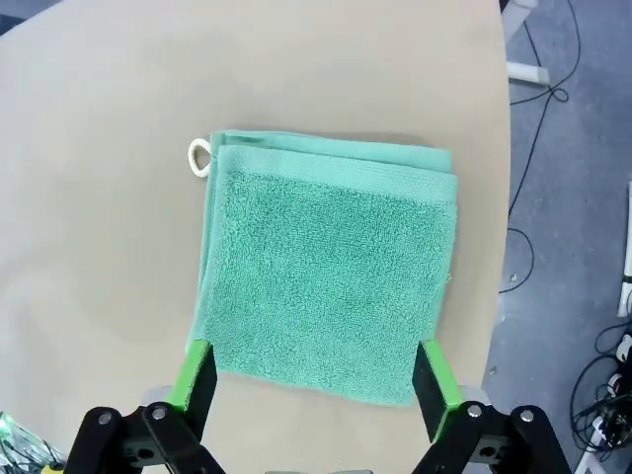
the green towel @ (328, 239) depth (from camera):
23.1 centimeters
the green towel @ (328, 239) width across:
17.2 centimeters
